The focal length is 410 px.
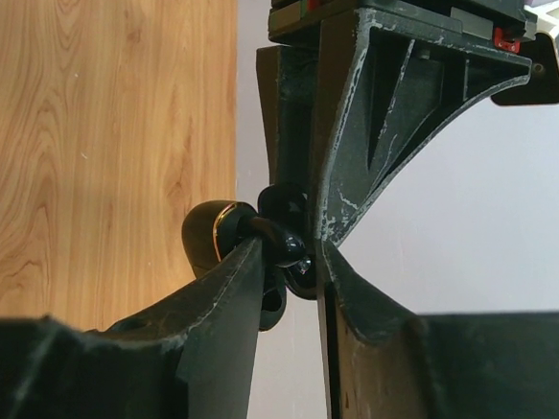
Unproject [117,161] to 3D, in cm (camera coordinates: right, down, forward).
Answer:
(-14.5, -4.3, 38.0)

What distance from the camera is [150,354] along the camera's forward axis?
48mm

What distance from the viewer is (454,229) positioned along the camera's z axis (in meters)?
0.523

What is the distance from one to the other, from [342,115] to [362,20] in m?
0.029

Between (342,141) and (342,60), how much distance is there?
28 millimetres

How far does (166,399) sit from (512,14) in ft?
0.575

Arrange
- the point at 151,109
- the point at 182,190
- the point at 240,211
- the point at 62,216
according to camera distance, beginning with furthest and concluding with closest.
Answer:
the point at 182,190 → the point at 151,109 → the point at 62,216 → the point at 240,211

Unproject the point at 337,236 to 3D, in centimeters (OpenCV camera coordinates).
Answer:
(2.2, 1.0, 15.1)

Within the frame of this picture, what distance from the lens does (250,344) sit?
0.119m

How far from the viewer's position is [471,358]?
3.1 centimetres

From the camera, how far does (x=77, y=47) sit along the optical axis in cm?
34.1

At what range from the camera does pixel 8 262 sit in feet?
0.911

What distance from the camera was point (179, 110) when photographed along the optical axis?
0.486 meters

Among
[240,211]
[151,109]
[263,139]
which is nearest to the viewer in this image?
[240,211]

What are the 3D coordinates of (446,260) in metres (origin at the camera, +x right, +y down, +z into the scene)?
(0.217, 0.066, 0.521)

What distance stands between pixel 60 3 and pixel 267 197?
0.287 meters

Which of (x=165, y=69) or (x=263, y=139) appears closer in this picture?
(x=165, y=69)

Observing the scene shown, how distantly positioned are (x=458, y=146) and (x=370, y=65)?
443 millimetres

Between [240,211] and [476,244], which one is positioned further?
[476,244]

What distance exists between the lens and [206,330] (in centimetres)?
7.3

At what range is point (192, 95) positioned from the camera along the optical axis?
51.4 centimetres

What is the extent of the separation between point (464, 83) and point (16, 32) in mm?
296

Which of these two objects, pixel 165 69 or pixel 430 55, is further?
pixel 165 69
